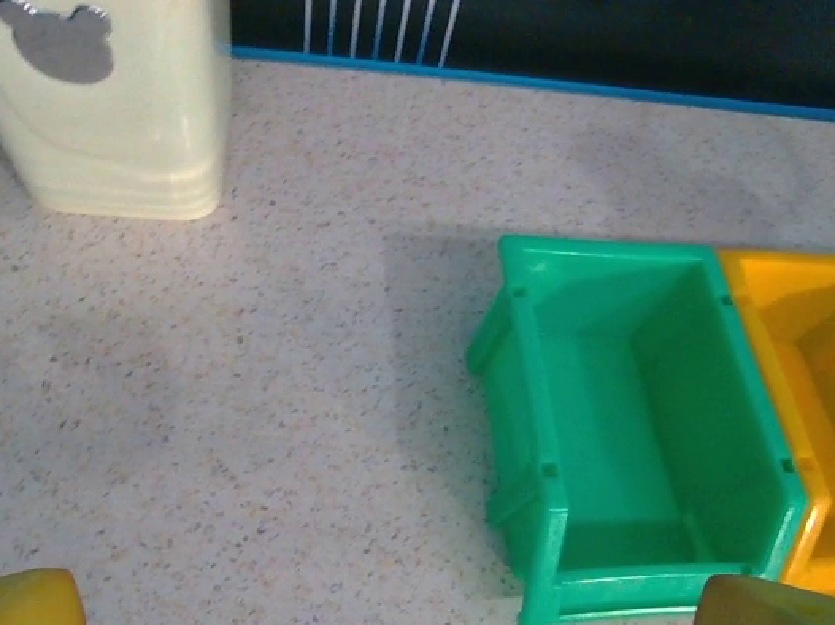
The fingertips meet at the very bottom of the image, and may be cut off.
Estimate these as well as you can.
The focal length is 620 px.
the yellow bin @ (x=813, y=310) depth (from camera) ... 37.1cm
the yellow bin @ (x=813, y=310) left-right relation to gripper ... right
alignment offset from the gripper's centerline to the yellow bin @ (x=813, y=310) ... right by 25.8cm, then down by 5.8cm
